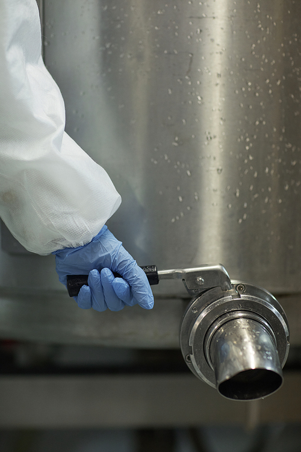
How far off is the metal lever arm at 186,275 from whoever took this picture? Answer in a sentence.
The depth is 43.4cm.
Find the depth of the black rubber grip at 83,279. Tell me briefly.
Estimated at 44.3cm.
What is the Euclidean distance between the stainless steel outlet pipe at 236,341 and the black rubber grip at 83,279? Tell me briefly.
About 16.8cm.
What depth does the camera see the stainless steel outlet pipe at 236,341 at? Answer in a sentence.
I'd estimate 41.0cm.
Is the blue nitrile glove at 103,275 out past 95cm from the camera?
no
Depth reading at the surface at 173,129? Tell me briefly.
Roughly 46.0cm from the viewpoint.
